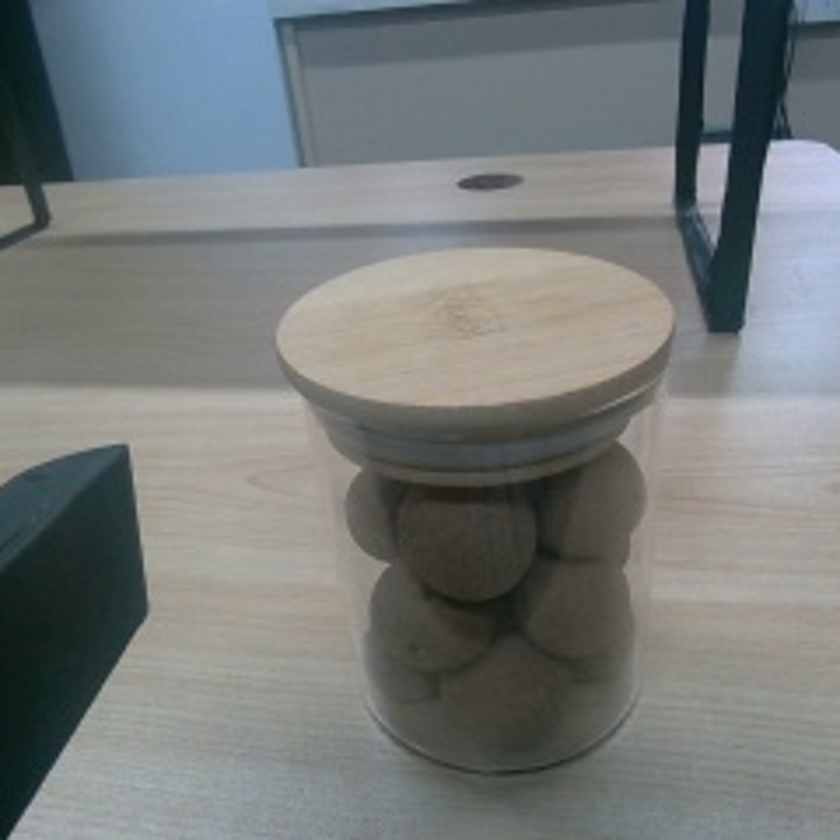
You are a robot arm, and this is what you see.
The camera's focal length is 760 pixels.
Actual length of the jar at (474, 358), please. 11.4 cm
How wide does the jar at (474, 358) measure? 6.5 cm
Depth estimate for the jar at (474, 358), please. 13.8 cm
